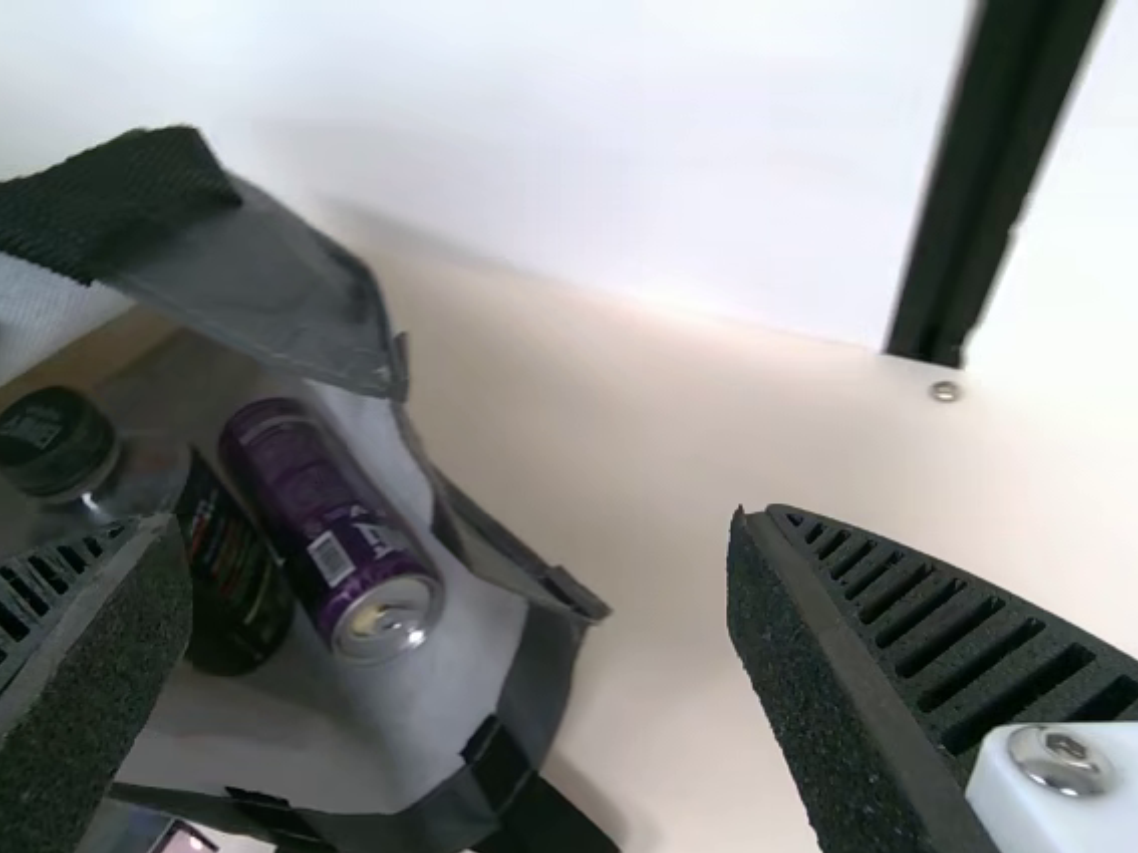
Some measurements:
**Suppose two grippers wait at opposite side edges of the image. Which one, right or left, has the longer reach to the bag at (396,767)?**
right

**Cutting the print down the middle and keeping only the left piece, would you still have most of the bag at (396,767)?**
yes

